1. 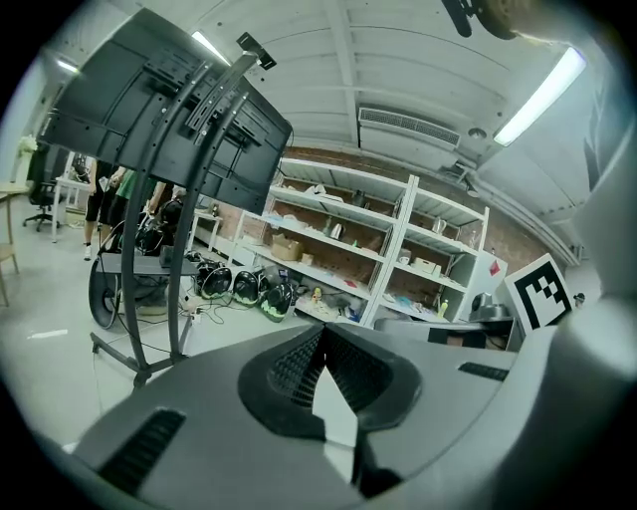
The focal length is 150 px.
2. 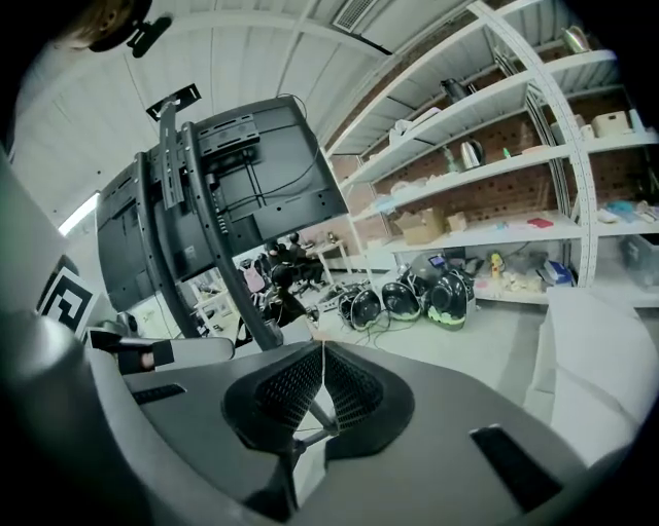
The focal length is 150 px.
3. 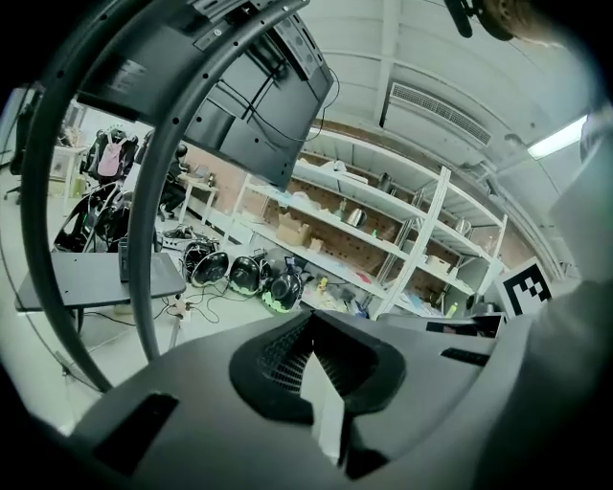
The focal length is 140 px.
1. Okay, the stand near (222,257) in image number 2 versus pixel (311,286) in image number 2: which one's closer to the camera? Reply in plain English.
Going with the stand near (222,257) in image number 2.
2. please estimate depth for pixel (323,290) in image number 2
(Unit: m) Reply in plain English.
Roughly 2.81 m from the viewpoint.
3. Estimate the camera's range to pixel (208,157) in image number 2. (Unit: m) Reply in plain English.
The camera is 0.39 m from pixel (208,157) in image number 2.
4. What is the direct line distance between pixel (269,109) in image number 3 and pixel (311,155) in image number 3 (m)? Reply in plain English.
About 1.91 m apart.
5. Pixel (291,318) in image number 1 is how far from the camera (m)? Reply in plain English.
The camera is 1.68 m from pixel (291,318) in image number 1.
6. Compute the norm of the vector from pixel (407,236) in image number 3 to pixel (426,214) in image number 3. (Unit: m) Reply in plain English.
Close to 0.67 m.
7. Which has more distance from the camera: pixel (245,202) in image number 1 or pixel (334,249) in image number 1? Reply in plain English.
Pixel (334,249) in image number 1, by depth.
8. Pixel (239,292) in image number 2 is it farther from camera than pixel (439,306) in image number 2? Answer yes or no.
no
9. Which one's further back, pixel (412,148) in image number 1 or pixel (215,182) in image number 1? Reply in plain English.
pixel (412,148) in image number 1
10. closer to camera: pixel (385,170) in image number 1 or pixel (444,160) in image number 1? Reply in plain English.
I'd say pixel (444,160) in image number 1.
